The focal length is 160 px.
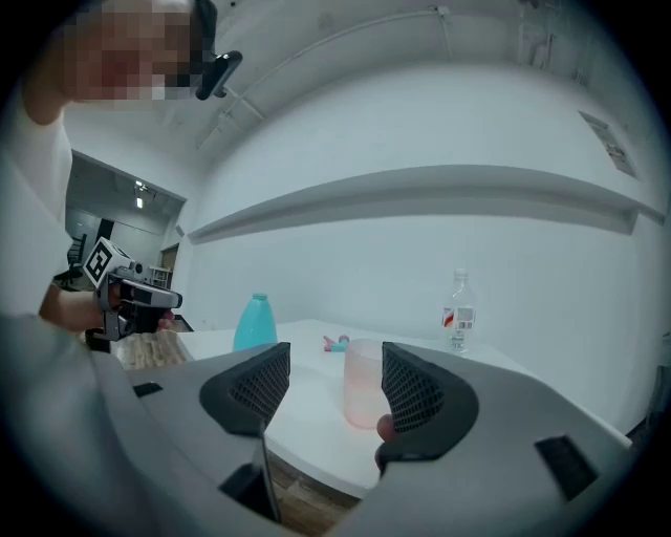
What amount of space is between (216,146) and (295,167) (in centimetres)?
300.3

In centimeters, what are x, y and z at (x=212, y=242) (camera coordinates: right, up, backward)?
(-160.0, 31.0, -180.1)

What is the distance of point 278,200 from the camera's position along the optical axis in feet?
3.395

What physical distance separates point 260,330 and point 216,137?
3760mm

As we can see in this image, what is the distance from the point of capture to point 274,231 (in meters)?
1.173

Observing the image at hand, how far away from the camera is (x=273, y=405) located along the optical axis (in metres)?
0.069

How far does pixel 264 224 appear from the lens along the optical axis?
125.6 centimetres

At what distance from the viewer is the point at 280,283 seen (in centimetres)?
103.8

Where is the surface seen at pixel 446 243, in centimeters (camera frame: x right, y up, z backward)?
(51.1, 10.0, -61.5)

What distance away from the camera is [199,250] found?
2051 millimetres

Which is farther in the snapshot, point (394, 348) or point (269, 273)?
point (269, 273)

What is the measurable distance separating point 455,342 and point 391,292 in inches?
17.40

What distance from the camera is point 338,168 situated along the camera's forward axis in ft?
2.583

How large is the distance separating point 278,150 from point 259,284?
1164mm

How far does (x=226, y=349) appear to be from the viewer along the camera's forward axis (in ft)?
0.965

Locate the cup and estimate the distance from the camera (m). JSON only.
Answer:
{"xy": [362, 383], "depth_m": 0.147}

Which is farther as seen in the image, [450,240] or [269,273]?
[269,273]

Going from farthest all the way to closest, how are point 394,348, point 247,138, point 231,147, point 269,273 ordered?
point 231,147 → point 247,138 → point 269,273 → point 394,348
